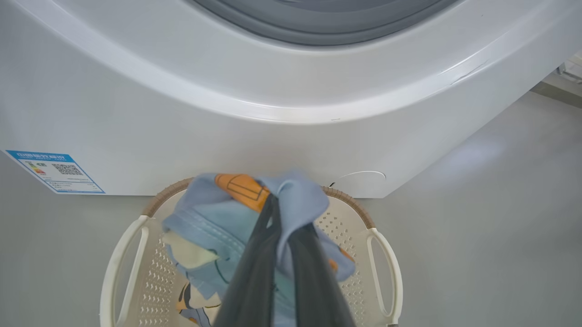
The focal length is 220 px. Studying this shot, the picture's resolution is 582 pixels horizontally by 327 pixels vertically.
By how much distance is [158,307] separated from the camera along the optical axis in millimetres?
251

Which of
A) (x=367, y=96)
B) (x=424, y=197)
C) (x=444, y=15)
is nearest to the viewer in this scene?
(x=444, y=15)

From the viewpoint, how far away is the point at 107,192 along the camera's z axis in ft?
1.051

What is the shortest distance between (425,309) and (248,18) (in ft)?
1.646

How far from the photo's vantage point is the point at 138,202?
36.1cm

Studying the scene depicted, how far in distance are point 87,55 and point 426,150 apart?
1.277 feet

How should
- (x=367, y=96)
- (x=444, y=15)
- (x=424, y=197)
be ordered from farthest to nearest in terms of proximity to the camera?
(x=424, y=197) → (x=367, y=96) → (x=444, y=15)

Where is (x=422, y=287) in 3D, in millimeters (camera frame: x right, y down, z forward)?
(243, 237, 390)

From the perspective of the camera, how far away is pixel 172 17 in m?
0.152

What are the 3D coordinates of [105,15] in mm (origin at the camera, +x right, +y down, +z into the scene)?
(-126, -98, 144)

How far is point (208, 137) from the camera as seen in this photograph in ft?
0.791

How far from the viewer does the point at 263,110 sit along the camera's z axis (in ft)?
0.751

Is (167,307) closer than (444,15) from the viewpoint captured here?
No

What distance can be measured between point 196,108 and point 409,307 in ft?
1.475

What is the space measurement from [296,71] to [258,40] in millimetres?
44

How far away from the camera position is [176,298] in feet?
0.925

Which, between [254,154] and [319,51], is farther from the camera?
[254,154]

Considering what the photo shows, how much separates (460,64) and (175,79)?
26.7 cm

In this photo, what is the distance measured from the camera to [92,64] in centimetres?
15.8

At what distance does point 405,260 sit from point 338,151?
28.0cm

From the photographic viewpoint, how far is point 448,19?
0.562 feet

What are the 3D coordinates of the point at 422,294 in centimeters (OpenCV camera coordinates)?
(23.9, 24.6, 38.2)

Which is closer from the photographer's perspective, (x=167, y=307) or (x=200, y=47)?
(x=200, y=47)
